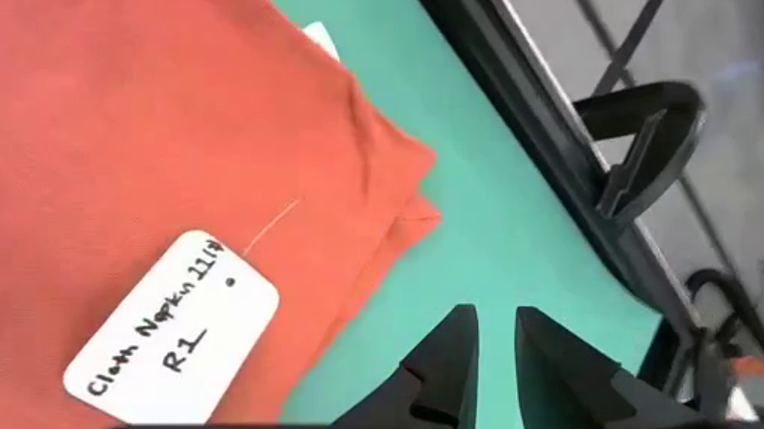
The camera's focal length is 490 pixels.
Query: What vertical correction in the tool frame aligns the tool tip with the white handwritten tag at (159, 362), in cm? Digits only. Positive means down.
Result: 2.6
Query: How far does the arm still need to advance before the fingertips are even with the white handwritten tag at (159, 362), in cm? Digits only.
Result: 2.3
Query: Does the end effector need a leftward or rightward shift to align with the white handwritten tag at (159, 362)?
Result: left
